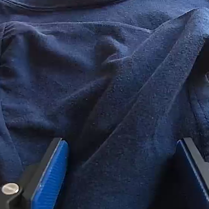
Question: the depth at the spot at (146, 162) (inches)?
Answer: 4.1 in

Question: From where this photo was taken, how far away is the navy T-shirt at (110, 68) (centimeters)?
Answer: 14.4 cm

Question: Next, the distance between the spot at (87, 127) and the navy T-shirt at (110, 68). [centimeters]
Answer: 4.5 cm

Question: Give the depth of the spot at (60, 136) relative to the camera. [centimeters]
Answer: 12.4 cm

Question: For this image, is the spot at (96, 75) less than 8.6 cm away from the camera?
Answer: no

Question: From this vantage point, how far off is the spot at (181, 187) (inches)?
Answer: 4.2 in

